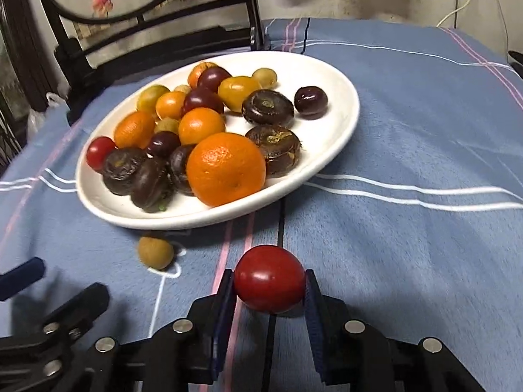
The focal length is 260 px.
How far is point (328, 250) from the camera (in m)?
0.146
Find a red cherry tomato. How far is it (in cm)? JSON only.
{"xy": [269, 278], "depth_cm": 10.5}
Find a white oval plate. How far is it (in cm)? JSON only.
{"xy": [336, 92], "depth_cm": 20.5}
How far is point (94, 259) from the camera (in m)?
0.166
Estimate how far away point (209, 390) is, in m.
0.109
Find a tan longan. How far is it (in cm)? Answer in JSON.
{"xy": [156, 252], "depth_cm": 14.3}
